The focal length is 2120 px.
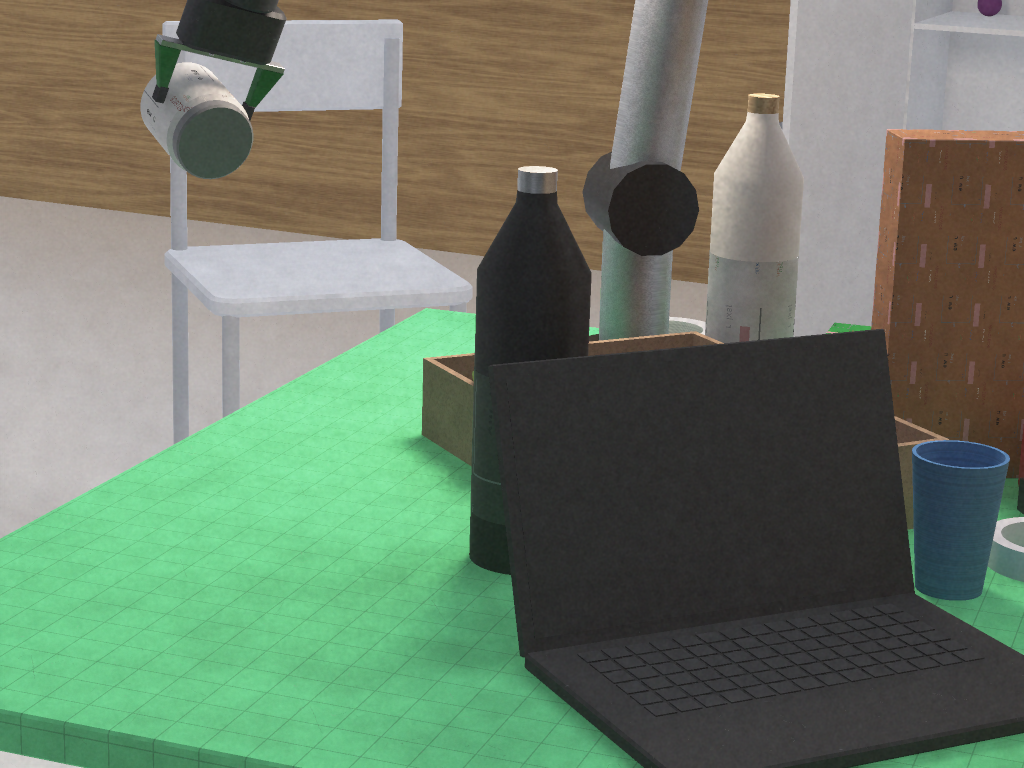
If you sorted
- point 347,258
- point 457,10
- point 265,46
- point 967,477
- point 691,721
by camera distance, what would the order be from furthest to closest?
point 457,10 → point 347,258 → point 265,46 → point 967,477 → point 691,721

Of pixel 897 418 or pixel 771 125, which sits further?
pixel 771 125

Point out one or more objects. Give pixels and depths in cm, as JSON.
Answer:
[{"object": "laptop", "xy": [733, 558], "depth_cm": 154.0}, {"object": "bottle", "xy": [755, 232], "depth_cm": 205.6}]

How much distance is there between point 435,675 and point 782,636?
25.2cm

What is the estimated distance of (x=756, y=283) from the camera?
2.069 meters

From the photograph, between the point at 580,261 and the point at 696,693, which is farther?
the point at 580,261

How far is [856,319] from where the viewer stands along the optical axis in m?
3.502

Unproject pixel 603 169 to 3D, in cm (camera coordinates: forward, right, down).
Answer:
(217.7, 9.4, -22.0)

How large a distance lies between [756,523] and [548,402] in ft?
0.618

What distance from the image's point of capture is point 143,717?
137.3 cm

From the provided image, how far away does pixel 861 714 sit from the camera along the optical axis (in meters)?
1.383

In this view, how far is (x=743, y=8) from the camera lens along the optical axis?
545.7 centimetres

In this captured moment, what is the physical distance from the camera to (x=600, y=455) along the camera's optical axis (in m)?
1.500

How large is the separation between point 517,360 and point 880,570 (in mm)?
315

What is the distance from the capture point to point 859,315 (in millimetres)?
3507

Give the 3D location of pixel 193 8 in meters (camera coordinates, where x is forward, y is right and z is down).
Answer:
(1.987, -0.298, -0.352)

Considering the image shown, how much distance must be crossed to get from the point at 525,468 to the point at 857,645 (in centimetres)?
26.7

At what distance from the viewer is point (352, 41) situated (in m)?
3.693
